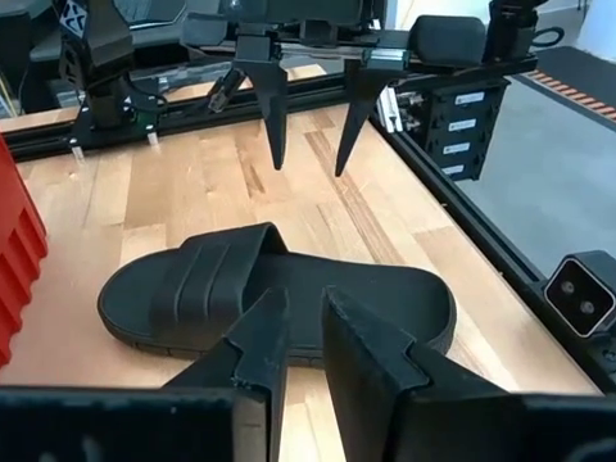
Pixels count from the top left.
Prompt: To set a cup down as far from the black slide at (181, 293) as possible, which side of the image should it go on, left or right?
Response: right

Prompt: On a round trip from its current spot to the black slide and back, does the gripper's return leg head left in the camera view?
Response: no

